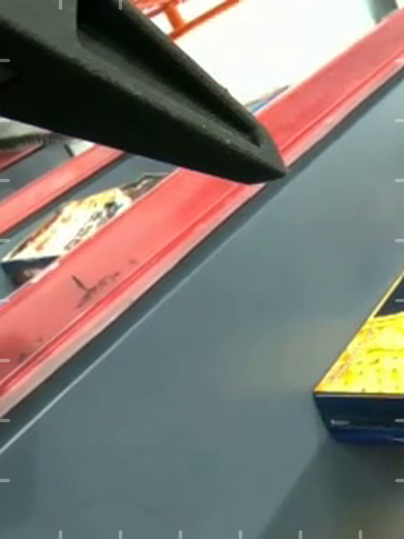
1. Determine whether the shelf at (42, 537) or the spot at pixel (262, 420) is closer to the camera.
The shelf at (42, 537) sits closer.
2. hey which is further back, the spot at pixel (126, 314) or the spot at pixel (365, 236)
The spot at pixel (365, 236), by depth.
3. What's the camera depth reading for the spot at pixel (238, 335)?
It's roughly 313 millimeters from the lens.
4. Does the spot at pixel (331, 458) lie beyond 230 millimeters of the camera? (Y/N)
Y
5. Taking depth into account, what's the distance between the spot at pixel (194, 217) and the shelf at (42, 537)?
It's about 165 millimeters.
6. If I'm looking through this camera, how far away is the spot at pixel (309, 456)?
Around 339 millimeters.
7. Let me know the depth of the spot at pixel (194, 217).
I'd say 318 millimeters.
